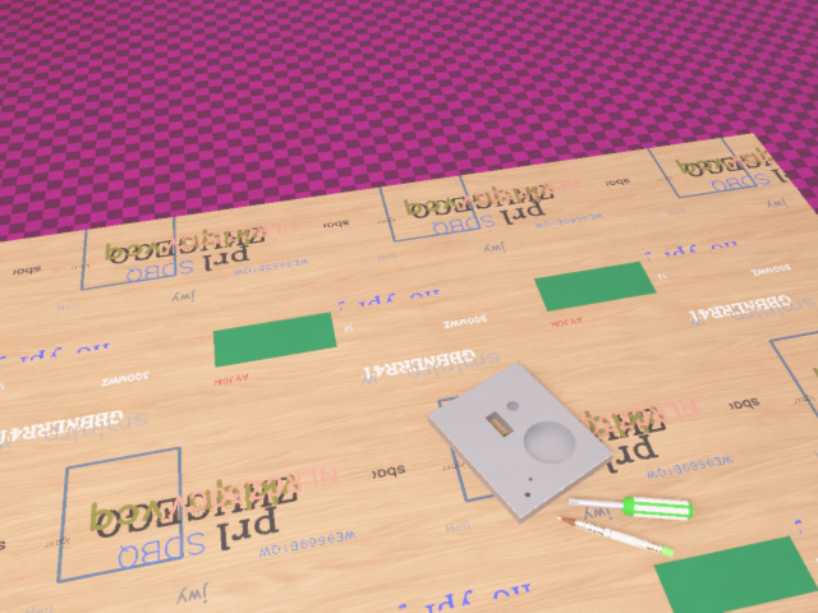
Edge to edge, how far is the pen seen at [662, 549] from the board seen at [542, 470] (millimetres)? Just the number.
15

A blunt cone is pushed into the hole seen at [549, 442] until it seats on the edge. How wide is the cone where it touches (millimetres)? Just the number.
51

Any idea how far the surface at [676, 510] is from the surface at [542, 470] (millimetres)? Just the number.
128

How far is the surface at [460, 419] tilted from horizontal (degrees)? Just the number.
0

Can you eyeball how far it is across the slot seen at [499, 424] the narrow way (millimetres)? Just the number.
14

